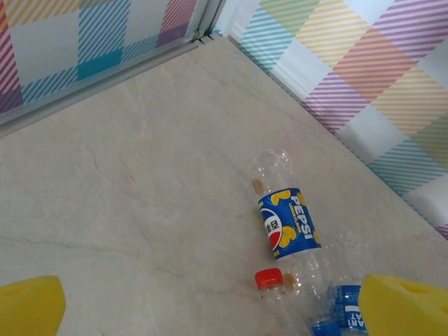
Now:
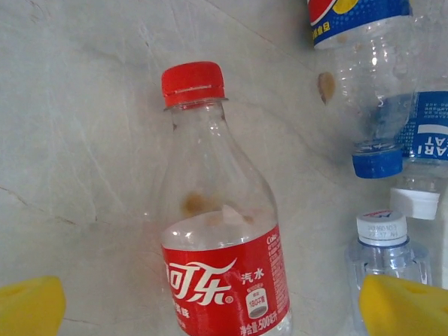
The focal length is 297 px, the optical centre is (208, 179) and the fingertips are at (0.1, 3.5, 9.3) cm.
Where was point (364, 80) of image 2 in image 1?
[307, 279]
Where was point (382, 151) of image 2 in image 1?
[325, 323]
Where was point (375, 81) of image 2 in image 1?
[311, 280]
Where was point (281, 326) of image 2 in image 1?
out of view
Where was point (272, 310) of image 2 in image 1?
out of view
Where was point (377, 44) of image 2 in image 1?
[310, 259]
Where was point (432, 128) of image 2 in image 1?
[352, 308]
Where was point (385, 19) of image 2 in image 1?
[308, 250]
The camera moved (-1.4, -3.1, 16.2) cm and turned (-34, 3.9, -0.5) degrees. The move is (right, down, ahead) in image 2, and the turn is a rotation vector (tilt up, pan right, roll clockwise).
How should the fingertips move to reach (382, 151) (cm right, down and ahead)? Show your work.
Same point in image 1: (325, 323)
Lens distortion: small
Without the rotation = (325, 323) rotated by (34, -3.9, 0.5) degrees = (292, 136)
Disparity in x = 292 − 382 = -90 px
Pixels from centre = 292 − 208 = 84 px
Depth = (focal length × move right − pixels from centre × move ahead) / disparity = (297 × (-1.4) − 84 × 16.2) / (-90) = (-415.8 − 1360.8) / (-90) = -1776.6 / (-90) = 19.7 cm
Right of the camera = (x − centre x) × depth / focal length = (382 − 208) × 19.7 / 297 = 11.5 cm
Down from the camera = (y − centre y) × depth / focal length = (151 − 179) × 19.7 / 297 = -1.9 cm
Offset = (right, down, depth) − fingertips = (11.5, -1.9, 19.7) − (0.1, 3.5, 9.3) = (11.4, -5.4, 10.4) cm
Between the fingers? no
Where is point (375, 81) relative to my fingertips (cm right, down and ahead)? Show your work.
Same point in image 1: (311, 280)
Lens distortion: small
Without the rotation = (311, 280) rotated by (34, -3.9, 0.5) degrees = (287, 99)
Disparity in x = 287 − 375 = -88 px
Pixels from centre = 287 − 208 = 79 px
Depth = (focal length × move right − pixels from centre × move ahead) / disparity = (297 × (-1.4) − 79 × 16.2) / (-88) = (-415.8 − 1279.8) / (-88) = -1695.6 / (-88) = 19.3 cm
Right of the camera ≈ 11.0 cm
Down from the camera ≈ -6.4 cm
Offset = (right, down, depth) − fingertips = (11.0, -6.4, 19.3) − (0.1, 3.5, 9.3) = (10.9, -9.9, 10.0) cm
Between the fingers? no
